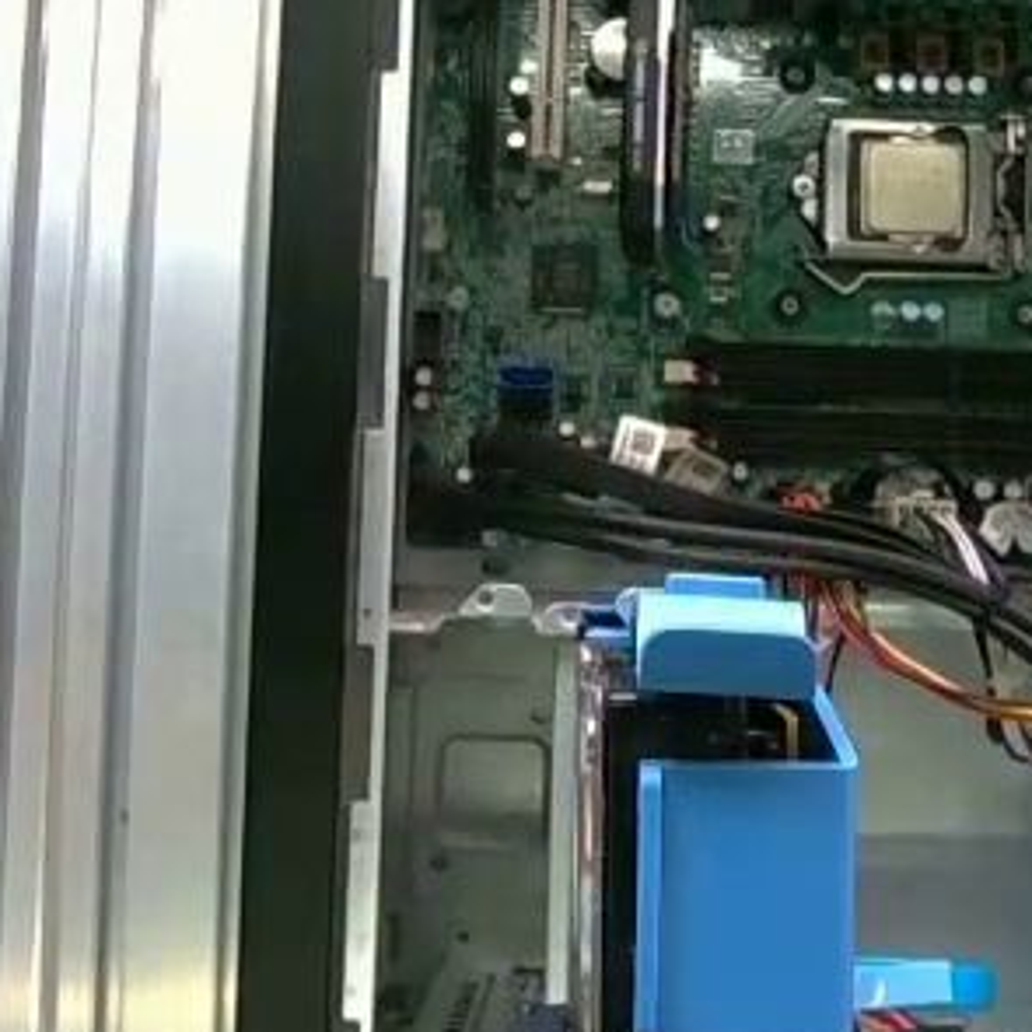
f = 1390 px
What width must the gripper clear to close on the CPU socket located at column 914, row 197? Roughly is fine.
4 cm.
